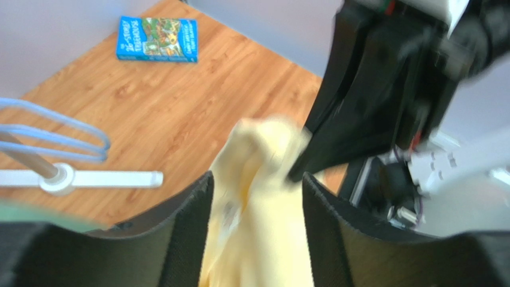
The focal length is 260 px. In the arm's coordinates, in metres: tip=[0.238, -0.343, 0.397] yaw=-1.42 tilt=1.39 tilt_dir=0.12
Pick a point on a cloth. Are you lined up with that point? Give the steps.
Cloth: at (261, 217)
Spot straight below the gripper: (249, 198)
Gap right in the image ≈ 0.011 m
Gap up in the image ≈ -0.011 m
Image right, in the arm's axes = (cos(yaw), sin(yaw)) = (cos(-1.42), sin(-1.42)) = (0.150, -0.989)
Image up, in the arm's axes = (-sin(yaw), cos(yaw)) = (0.989, 0.150)
Move = gap right × image right + gap up × image up = 0.011 × (0.150, -0.989) + (-0.011) × (0.989, 0.150) = (-0.009, -0.013) m
Goal = tip + move = (0.238, -0.343) + (-0.009, -0.013) = (0.229, -0.356) m
Distance to move = √((-0.009)² + (-0.013)²) = 0.016 m
Lined up (within 0.02 m)? 0.016 < 0.02, so yes
